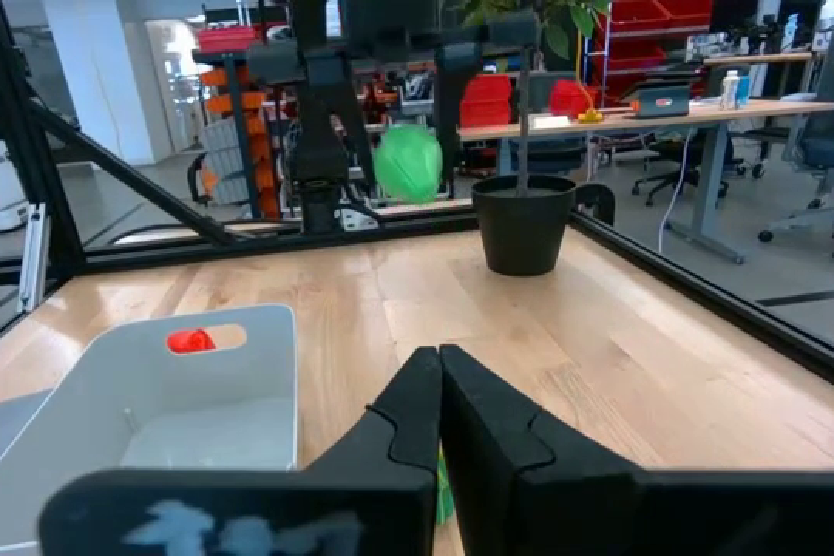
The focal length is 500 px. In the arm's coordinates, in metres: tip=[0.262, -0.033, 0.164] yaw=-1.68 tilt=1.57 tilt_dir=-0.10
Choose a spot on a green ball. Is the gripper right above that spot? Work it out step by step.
Green ball: at (410, 153)
Spot straight below the gripper: below the picture
Gap right in the picture: about 0.004 m
Gap up in the picture: about 0.229 m
Picture right, in the arm's axes = (cos(yaw), sin(yaw)) = (cos(-1.68), sin(-1.68)) = (-0.109, -0.994)
Picture up, in the arm's axes = (-sin(yaw), cos(yaw)) = (0.994, -0.109)
Move = gap right * picture right + gap up * picture up = 0.004 * (-0.109, -0.994) + 0.229 * (0.994, -0.109) = (0.227, -0.029) m
New position = tip + move = (0.262, -0.033) + (0.227, -0.029) = (0.489, -0.062) m
Length of the move = sqrt(0.227^2 + (-0.029)^2) = 0.229 m
Lined up (within 0.02 m)? 0.229 >= 0.02, so no
